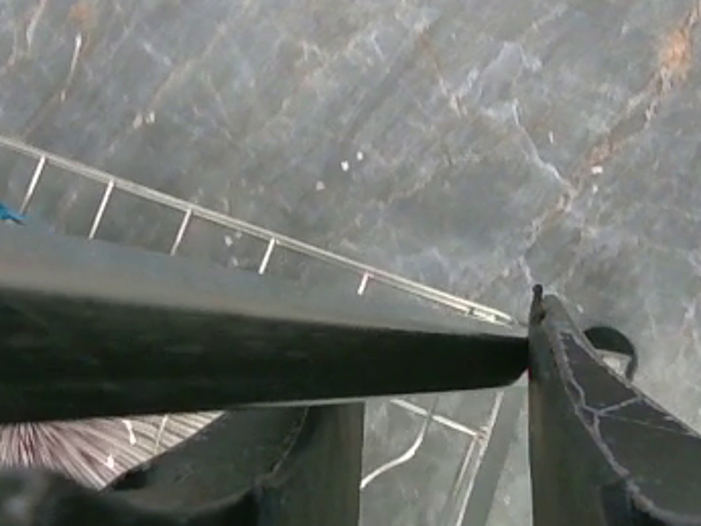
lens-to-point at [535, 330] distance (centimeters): 12.9
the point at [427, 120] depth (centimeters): 31.2
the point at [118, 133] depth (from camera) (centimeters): 38.0
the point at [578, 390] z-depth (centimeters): 9.8
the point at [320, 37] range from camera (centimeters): 34.0
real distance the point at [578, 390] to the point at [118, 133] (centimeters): 32.2
